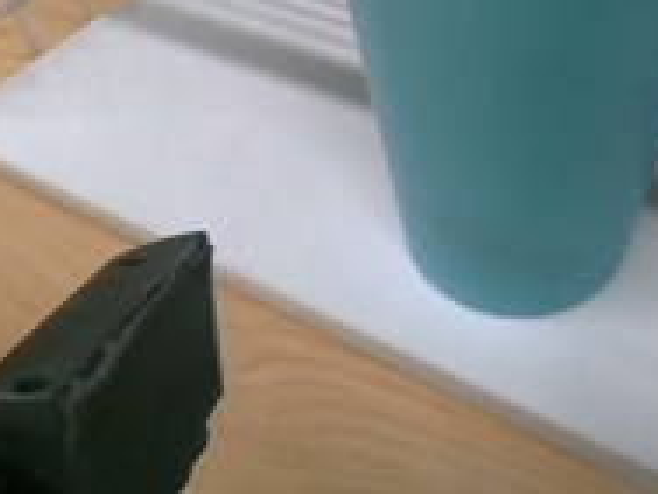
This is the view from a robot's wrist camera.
**Is the surface at column 488, row 54 or the surface at column 313, row 292 the nearer one? Tell me briefly.**
The surface at column 488, row 54, it seems.

**Under 20 cm from the camera, the teal metal cup at column 537, row 61? True or false?**
True

**57 cm: is the surface at column 225, row 36 farther than that from the camera? True or false?**
False

**Taking 30 cm as the threshold, is the surface at column 414, row 345 beyond it from the camera? True or false?**
False

**Estimate how far from the lens the surface at column 607, row 19 is. Tell me briefly.**
Around 12.3 cm.

